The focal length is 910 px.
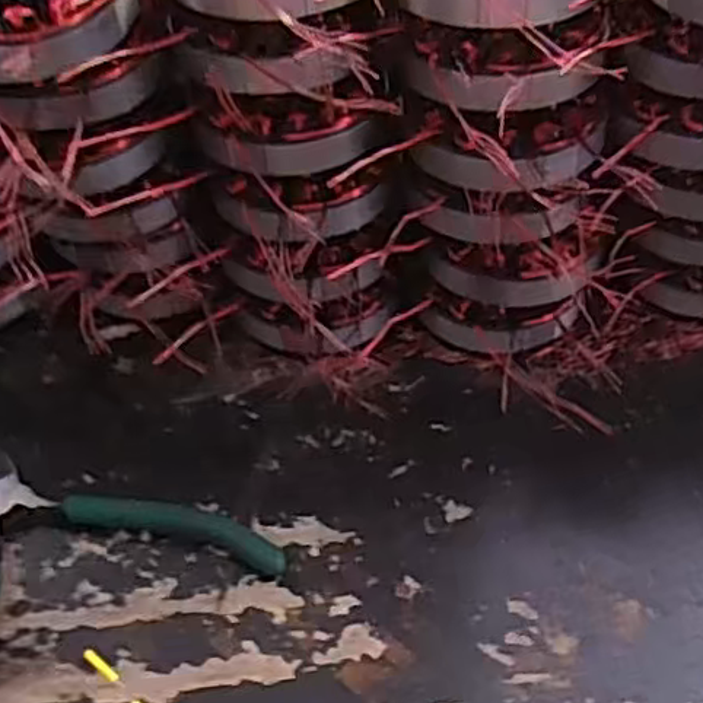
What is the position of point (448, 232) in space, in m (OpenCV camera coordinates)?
(0.043, -0.053, 0.402)

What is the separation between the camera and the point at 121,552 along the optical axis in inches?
15.32

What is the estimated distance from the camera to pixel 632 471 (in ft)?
1.321

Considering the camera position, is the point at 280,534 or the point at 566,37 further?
the point at 280,534

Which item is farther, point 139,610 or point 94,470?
point 94,470

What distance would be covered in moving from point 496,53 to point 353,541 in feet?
0.680

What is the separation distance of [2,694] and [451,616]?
0.568 feet

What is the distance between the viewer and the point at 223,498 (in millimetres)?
404

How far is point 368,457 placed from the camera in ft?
1.360

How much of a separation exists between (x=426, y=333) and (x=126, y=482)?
0.162m

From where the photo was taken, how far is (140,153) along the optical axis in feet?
1.303

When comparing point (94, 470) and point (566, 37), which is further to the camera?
point (94, 470)

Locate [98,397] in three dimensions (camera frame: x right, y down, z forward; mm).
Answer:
(-122, 22, 444)

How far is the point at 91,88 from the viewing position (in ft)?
1.178

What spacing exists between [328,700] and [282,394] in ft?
0.492

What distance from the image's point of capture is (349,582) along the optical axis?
14.79 inches

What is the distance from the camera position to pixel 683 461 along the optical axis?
405mm

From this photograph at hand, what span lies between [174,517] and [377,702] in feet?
0.392

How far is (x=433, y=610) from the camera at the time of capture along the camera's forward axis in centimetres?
36.6

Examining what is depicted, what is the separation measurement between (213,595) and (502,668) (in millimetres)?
119

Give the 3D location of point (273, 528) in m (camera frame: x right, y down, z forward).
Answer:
(-0.033, 0.076, 0.392)
